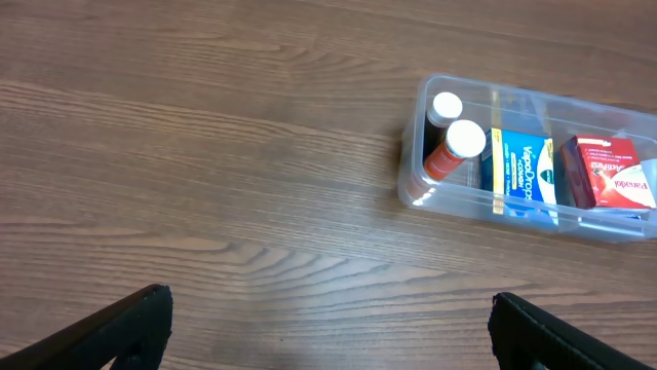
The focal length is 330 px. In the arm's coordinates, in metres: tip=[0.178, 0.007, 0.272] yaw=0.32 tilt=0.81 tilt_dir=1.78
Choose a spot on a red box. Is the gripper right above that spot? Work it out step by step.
Red box: at (610, 188)
Spot straight below the gripper: (299, 305)
Offset right in the image: about 0.332 m
Offset up in the image: about 0.122 m
Image right, in the arm's axes = (cos(yaw), sin(yaw)) = (cos(0.32), sin(0.32)) = (0.949, 0.315)
Image up, in the arm's axes = (-sin(yaw), cos(yaw)) = (-0.315, 0.949)
Move = offset right * image right + offset up * image up = 0.332 * (0.949, 0.315) + 0.122 * (-0.315, 0.949) = (0.277, 0.220) m
Goal = tip + move = (0.178, 0.007) + (0.277, 0.220) = (0.455, 0.227) m
Length of the move = sqrt(0.277^2 + 0.220^2) = 0.354 m
Lined up (within 0.02 m)? 0.354 >= 0.02, so no
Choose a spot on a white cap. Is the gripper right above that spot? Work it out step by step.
White cap: at (466, 137)
Spot straight below the gripper: (299, 305)
Offset right in the image: about 0.135 m
Offset up in the image: about 0.138 m
Image right, in the arm's axes = (cos(yaw), sin(yaw)) = (cos(0.32), sin(0.32)) = (0.949, 0.315)
Image up, in the arm's axes = (-sin(yaw), cos(yaw)) = (-0.315, 0.949)
Move = offset right * image right + offset up * image up = 0.135 * (0.949, 0.315) + 0.138 * (-0.315, 0.949) = (0.085, 0.173) m
Goal = tip + move = (0.178, 0.007) + (0.085, 0.173) = (0.263, 0.180) m
Length of the move = sqrt(0.085^2 + 0.173^2) = 0.193 m
Lined up (within 0.02 m)? 0.193 >= 0.02, so no
